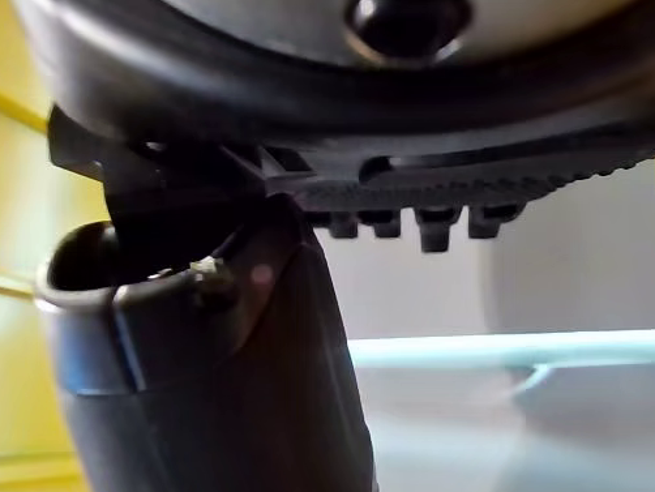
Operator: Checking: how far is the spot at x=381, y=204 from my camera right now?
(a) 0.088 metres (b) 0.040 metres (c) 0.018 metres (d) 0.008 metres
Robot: a
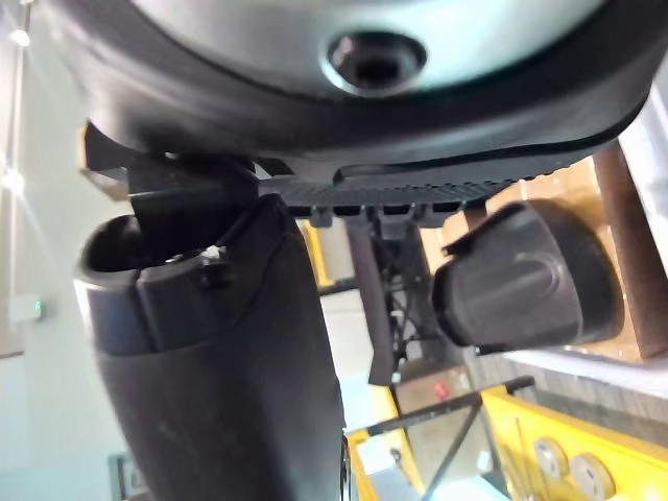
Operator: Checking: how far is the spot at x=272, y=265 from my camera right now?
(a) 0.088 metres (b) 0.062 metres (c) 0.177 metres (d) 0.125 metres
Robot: b
